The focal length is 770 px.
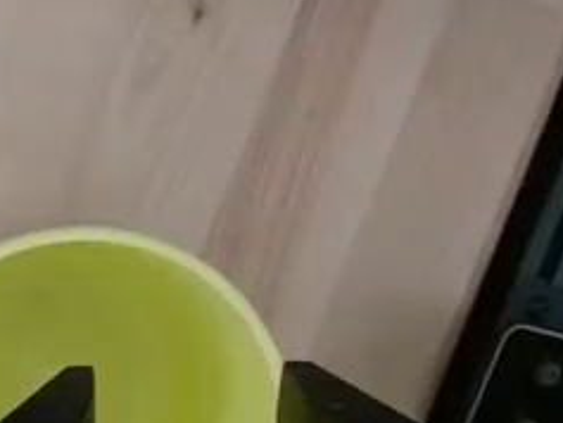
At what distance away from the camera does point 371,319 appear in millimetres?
269

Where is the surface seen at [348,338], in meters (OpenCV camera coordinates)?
(0.021, 0.043, 0.266)

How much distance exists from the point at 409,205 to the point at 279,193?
4.6 cm

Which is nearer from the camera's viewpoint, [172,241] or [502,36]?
[172,241]

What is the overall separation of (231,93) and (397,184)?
6.4 centimetres

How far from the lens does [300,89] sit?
0.26m

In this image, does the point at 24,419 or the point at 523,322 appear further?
the point at 523,322

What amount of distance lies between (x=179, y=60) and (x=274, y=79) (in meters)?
0.03

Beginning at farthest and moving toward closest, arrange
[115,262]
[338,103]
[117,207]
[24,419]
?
[338,103] > [117,207] > [115,262] > [24,419]

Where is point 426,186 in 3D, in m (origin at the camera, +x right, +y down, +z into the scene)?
(0.046, -0.008, 0.277)

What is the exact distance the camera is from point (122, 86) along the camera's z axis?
9.37 inches

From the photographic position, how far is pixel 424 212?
27.7 centimetres

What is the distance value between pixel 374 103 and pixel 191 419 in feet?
0.44

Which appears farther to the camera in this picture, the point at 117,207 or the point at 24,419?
the point at 117,207

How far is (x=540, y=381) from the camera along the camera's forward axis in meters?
0.25

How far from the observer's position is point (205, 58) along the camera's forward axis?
0.815 feet

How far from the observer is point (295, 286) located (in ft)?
0.85

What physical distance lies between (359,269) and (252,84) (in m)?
0.07

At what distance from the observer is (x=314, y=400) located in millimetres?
91

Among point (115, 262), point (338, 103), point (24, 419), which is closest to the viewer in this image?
point (24, 419)

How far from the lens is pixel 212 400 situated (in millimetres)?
174

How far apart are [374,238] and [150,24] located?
0.333ft

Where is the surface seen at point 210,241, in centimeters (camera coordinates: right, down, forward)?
(-2.3, 1.0, 24.8)
